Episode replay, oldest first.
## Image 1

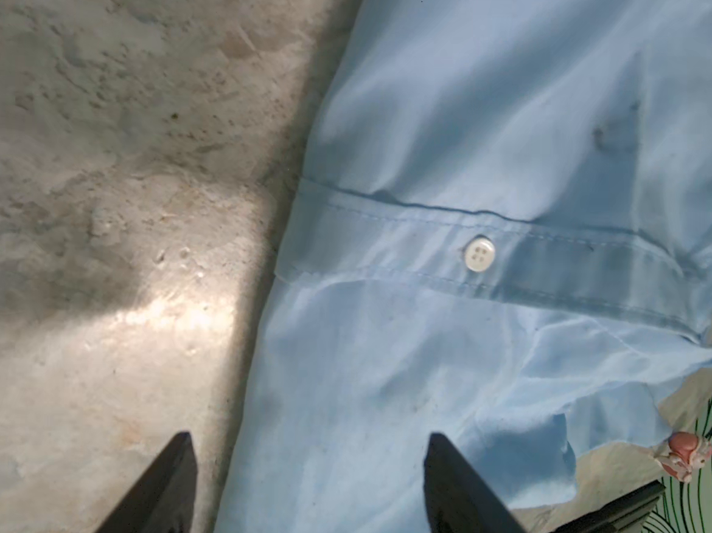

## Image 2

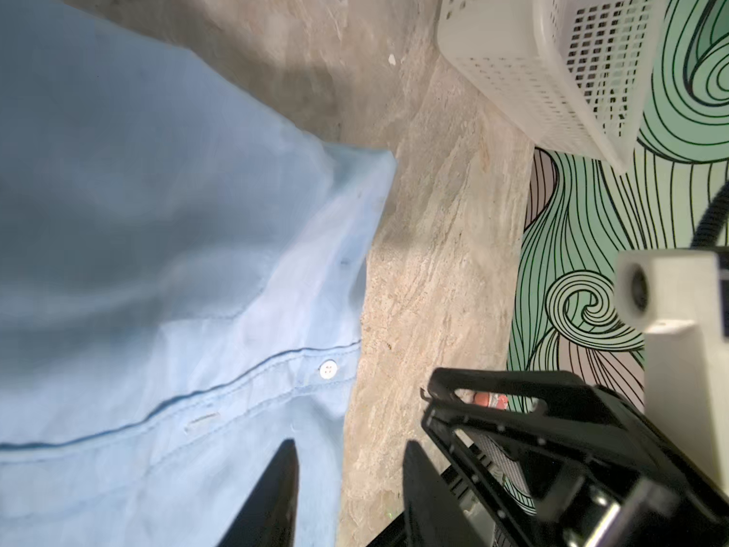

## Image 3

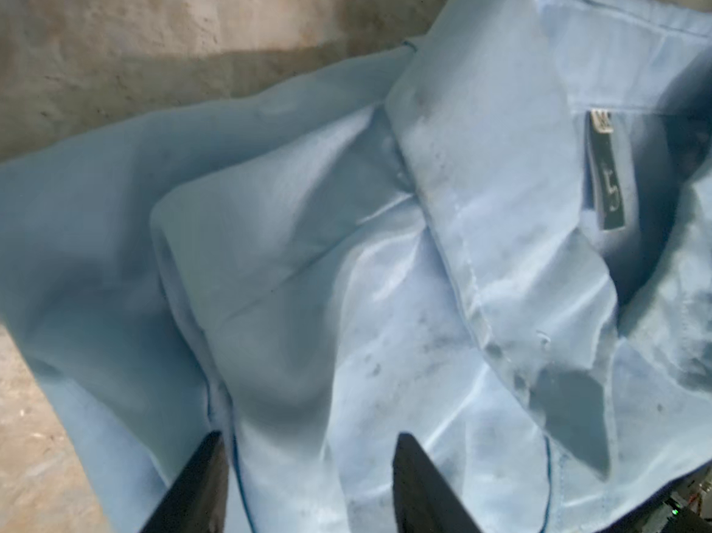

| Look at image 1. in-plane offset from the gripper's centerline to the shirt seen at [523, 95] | 6.4cm right and 6.4cm up |
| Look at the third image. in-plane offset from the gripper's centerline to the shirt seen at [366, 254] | 1.5cm right and 3.5cm up |
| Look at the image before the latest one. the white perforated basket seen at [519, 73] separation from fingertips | 29.4cm |
